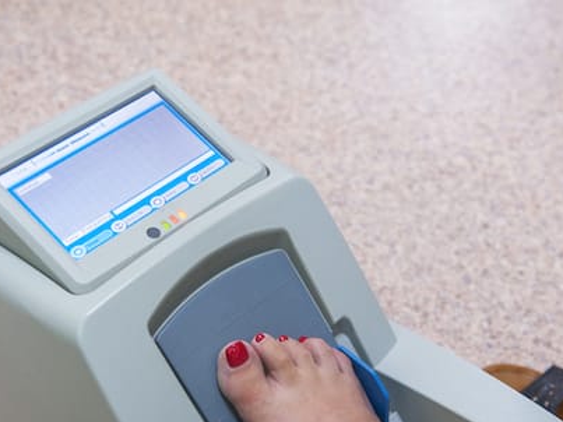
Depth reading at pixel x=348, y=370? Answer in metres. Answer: 1.020
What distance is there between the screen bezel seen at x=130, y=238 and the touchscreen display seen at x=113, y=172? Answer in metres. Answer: 0.061
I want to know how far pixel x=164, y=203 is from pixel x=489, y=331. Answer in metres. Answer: 0.458
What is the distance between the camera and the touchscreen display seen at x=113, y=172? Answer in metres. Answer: 0.977
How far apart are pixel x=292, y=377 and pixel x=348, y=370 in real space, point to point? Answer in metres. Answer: 0.048
